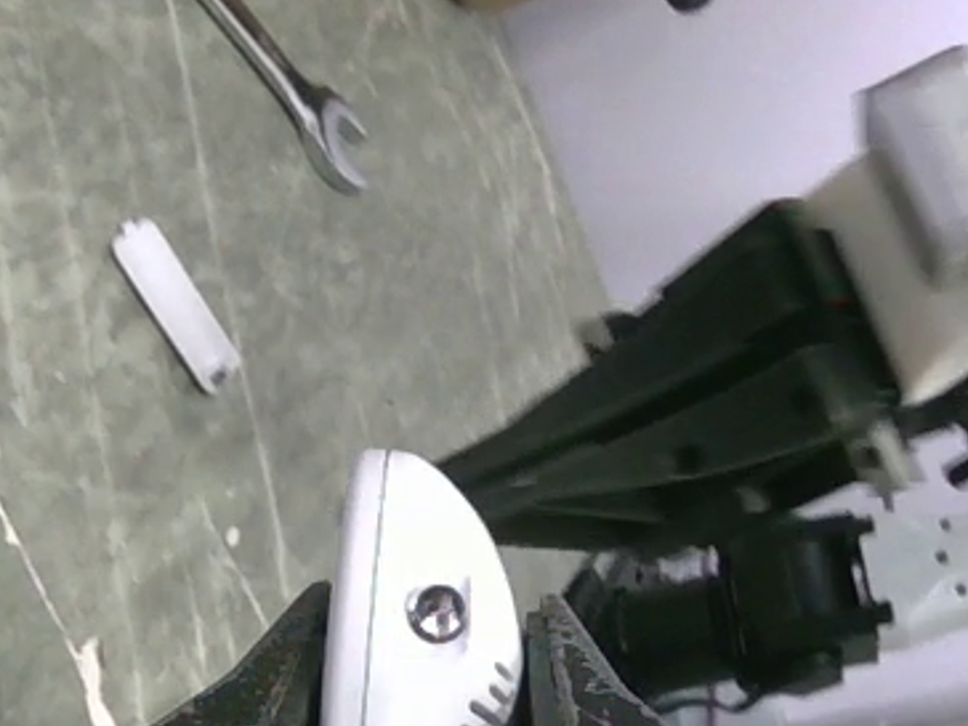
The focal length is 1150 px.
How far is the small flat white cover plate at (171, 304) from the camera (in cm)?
38.3
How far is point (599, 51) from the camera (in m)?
0.815
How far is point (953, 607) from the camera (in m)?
0.552
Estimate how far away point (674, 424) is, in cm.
28.7
